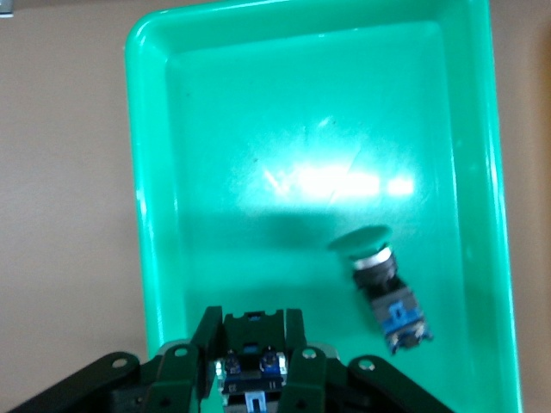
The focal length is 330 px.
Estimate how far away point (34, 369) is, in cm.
27.3
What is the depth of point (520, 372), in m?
0.237
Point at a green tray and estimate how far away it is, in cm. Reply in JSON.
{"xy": [295, 124], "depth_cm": 25.2}
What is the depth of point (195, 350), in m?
0.118
